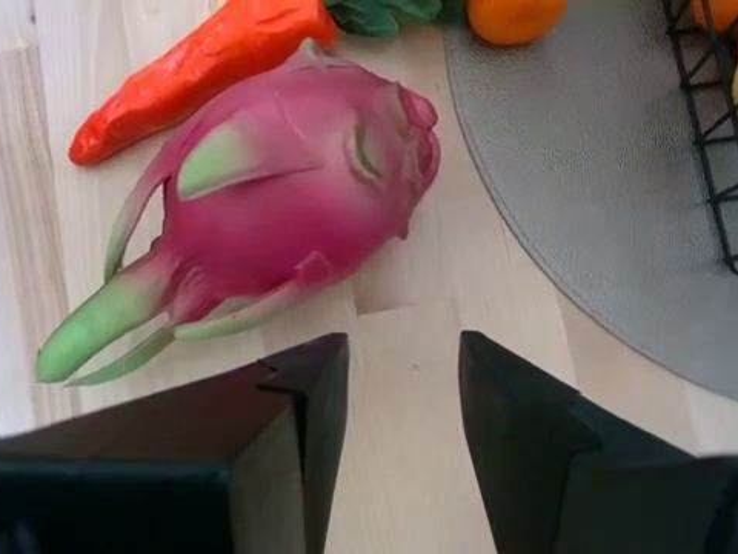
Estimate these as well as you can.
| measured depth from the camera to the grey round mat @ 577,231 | 239mm |
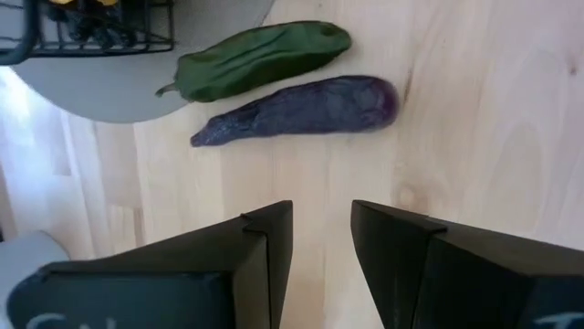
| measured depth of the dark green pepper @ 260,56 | 184mm |
